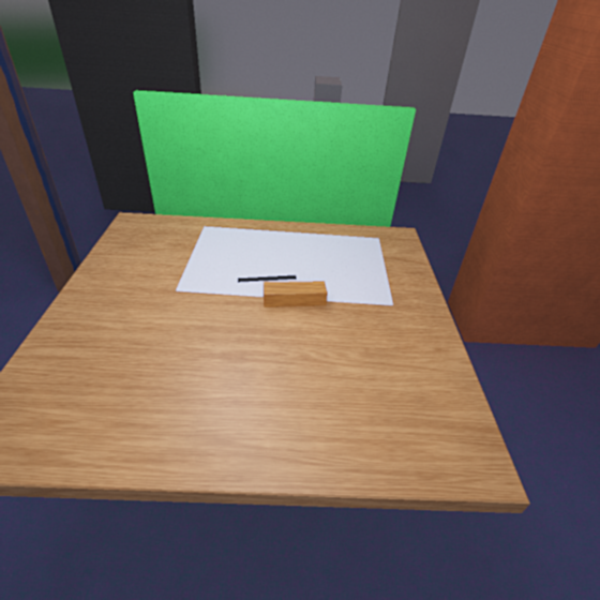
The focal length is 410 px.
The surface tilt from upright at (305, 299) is 1°.
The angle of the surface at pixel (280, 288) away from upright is 88°.
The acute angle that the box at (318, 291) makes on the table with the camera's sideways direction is 6°.
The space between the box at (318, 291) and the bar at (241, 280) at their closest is 4 cm.
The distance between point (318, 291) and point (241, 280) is 16 cm.
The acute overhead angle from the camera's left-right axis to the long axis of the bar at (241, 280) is 10°.
